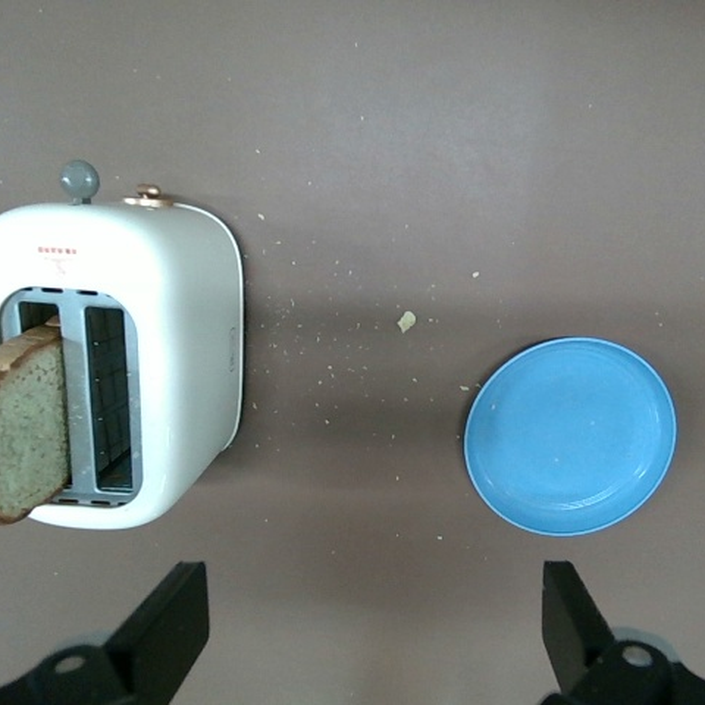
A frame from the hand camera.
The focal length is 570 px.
[request] When the plate at (570, 439) is dragged toward the photo's centre, which side of it trails, right or left?
[reply] right
[request] On which side should I place a label so it stays clear of the toaster at (138, 275), left or right?
[reply] right
[request] If the image gets a direction arrow showing which way the gripper must move to reach the toaster at (138, 275), does it point left or right?
[reply] left
[request] Rotate the picture 90 degrees anticlockwise: which edge, bottom or top, is the plate at (570, 439) now closer to?
[reply] top
